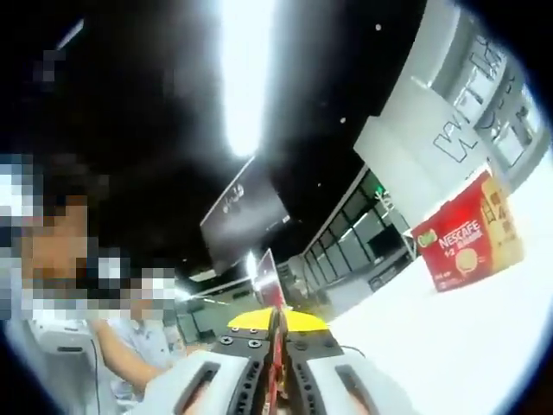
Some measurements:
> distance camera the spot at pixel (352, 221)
437.9 cm
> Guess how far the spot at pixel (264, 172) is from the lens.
74.6 cm
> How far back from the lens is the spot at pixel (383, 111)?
207.2 cm
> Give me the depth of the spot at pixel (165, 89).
107.9 cm
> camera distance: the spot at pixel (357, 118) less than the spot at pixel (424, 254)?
nope
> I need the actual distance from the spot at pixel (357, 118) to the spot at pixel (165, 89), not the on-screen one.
251.9 cm
